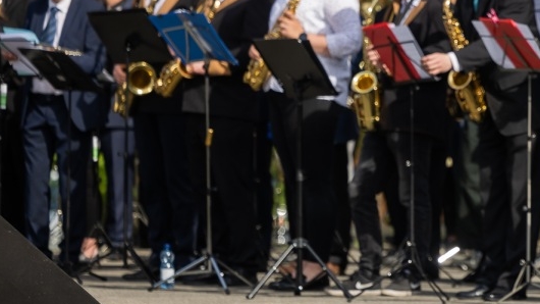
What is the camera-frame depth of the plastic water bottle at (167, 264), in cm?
2098.7
